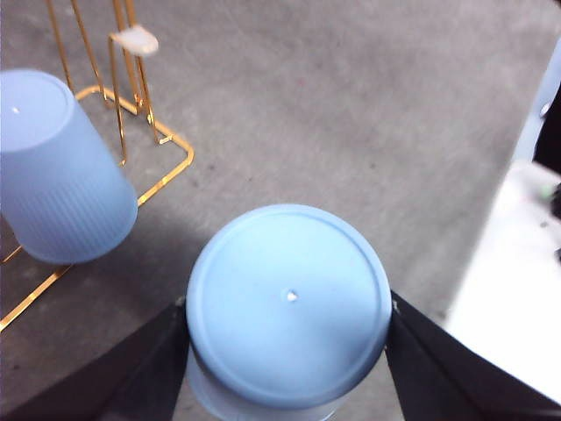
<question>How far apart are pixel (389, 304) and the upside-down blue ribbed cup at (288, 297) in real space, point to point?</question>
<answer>0.028 meters</answer>
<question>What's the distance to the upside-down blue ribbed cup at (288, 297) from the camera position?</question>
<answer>0.106 meters</answer>
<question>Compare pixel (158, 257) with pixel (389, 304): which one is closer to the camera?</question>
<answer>Pixel (389, 304)</answer>
